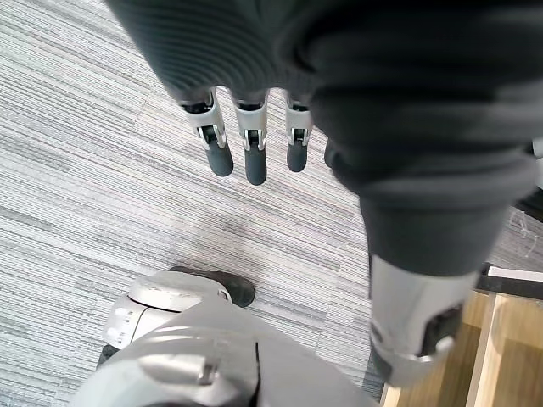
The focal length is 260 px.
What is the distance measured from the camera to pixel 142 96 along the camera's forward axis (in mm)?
541

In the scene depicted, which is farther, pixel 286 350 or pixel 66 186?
pixel 66 186

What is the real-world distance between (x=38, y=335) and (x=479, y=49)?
0.679 metres

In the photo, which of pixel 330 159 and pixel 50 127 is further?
pixel 50 127

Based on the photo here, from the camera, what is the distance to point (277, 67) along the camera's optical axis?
0.067 m

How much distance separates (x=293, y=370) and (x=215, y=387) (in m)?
0.033

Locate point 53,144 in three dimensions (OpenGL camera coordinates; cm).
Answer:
(-43.4, 12.8, -49.3)

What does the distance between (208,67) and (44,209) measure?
23.01 inches

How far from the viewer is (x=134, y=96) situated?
0.536 metres

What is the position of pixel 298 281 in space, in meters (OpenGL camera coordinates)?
(0.046, -0.165, -0.596)

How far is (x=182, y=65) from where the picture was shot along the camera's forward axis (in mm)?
77

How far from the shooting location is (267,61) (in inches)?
2.63

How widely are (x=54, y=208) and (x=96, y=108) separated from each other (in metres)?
0.210

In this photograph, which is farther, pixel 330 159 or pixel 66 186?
pixel 66 186

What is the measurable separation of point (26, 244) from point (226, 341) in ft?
1.818

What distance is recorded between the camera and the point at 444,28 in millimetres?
39

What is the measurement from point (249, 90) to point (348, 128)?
0.043m

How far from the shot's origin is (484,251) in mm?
58

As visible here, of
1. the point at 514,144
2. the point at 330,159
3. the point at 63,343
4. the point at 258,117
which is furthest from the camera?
the point at 63,343

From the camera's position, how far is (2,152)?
18.49 inches

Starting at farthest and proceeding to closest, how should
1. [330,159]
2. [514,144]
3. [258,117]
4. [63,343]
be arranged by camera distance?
1. [63,343]
2. [258,117]
3. [330,159]
4. [514,144]

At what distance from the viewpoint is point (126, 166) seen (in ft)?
1.716

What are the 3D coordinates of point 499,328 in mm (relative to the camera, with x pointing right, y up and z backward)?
(335, -178, -388)
